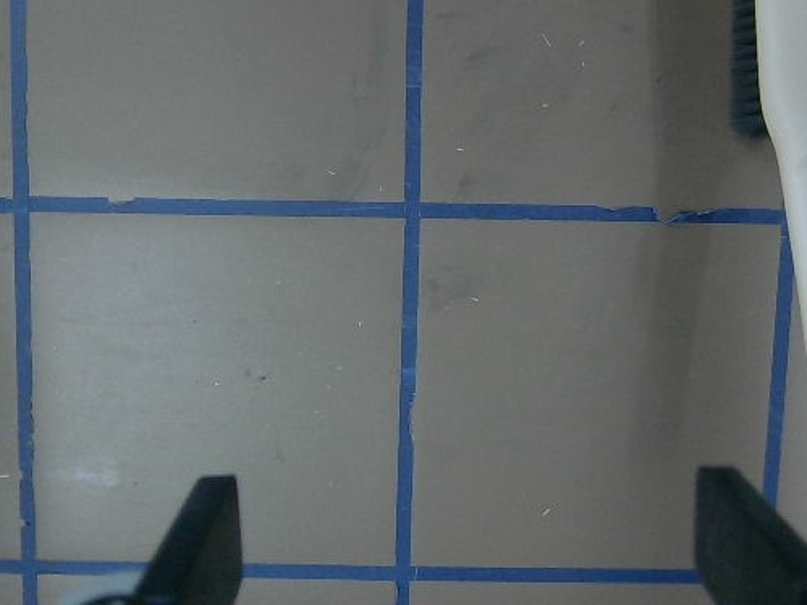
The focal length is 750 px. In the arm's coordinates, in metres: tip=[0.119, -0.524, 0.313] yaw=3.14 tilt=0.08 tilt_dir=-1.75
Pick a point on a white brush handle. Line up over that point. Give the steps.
White brush handle: pixel (793, 7)
Going straight down, the gripper lands at: (423, 299)
Offset right in the picture ≈ 0.205 m
Offset up in the picture ≈ 0.163 m
Picture right, in the arm's axes = (cos(yaw), sin(yaw)) = (cos(3.14), sin(3.14)) = (-1.000, 0.002)
Picture up, in the arm's axes = (-sin(yaw), cos(yaw)) = (-0.002, -1.000)
Move = offset right × picture right + offset up × picture up = 0.205 × (-1.000, 0.002) + 0.163 × (-0.002, -1.000) = (-0.205, -0.163) m
Target = tip + move = (0.119, -0.524) + (-0.205, -0.163) = (-0.086, -0.687) m
Distance to move = √((-0.205)² + (-0.163)²) = 0.262 m
Lined up before moving (within 0.02 m)? 0.262 ≥ 0.02, so no
